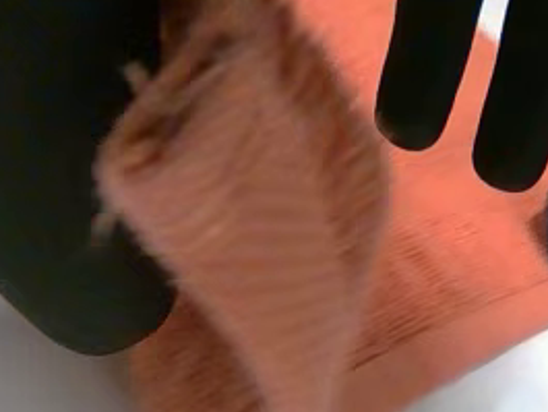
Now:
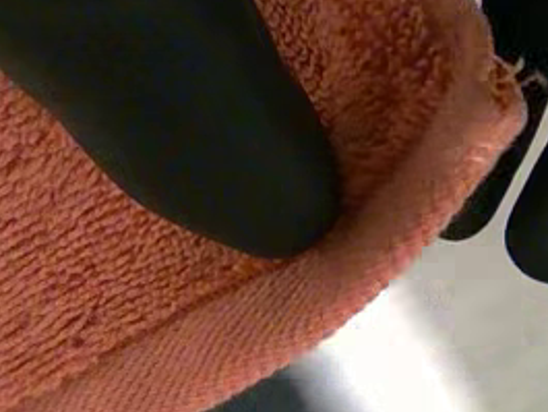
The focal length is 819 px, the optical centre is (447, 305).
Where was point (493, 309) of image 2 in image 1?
out of view
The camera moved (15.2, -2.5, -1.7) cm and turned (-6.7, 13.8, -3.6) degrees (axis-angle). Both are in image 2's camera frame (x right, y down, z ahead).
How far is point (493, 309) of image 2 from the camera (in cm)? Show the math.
In image 1: out of view, so can't triangulate
Estimated depth ≈ 62.9 cm
